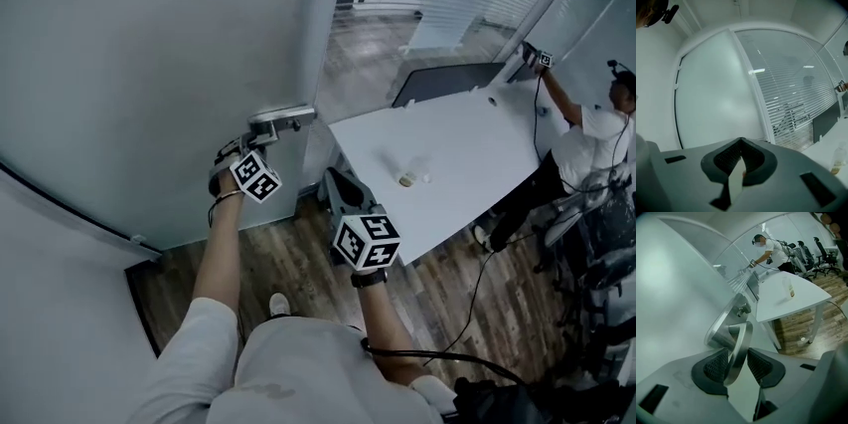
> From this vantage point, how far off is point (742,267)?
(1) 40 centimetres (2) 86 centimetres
2
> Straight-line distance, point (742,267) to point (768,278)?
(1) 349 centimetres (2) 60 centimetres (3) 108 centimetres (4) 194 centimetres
2
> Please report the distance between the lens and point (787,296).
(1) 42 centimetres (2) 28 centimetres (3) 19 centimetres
1
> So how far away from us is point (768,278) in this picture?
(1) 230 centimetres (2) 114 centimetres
2
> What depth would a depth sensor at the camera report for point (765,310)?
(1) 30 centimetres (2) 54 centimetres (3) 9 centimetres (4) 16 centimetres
2
